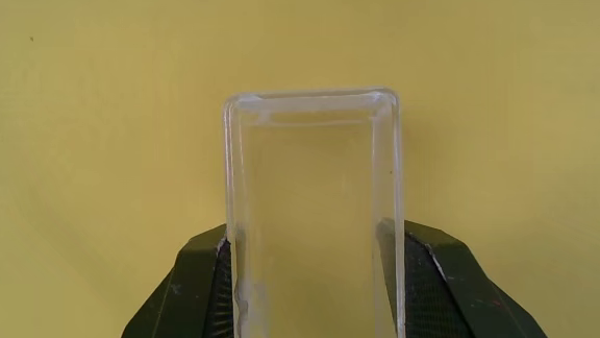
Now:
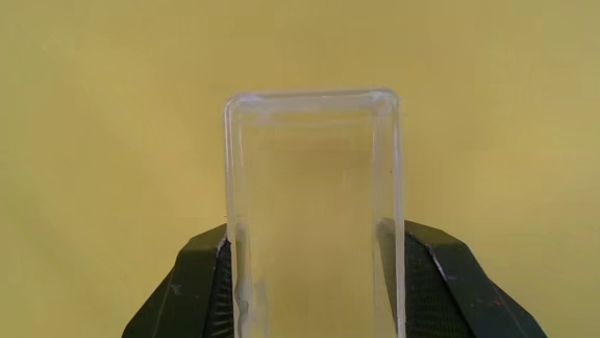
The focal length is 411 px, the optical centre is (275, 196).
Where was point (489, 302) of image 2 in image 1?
on the gripper
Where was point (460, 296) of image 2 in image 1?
on the gripper
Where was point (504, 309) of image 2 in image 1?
on the gripper
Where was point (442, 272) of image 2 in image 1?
on the gripper
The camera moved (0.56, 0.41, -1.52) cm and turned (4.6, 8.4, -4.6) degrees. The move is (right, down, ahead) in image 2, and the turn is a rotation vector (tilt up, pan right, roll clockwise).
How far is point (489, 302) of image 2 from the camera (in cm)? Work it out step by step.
Match in image 1: it moves with the camera, so can't triangulate
Depth by eye ≈ 6.3 cm
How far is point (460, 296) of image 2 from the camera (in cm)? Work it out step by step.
Match in image 1: it moves with the camera, so can't triangulate
Depth by eye ≈ 6.4 cm
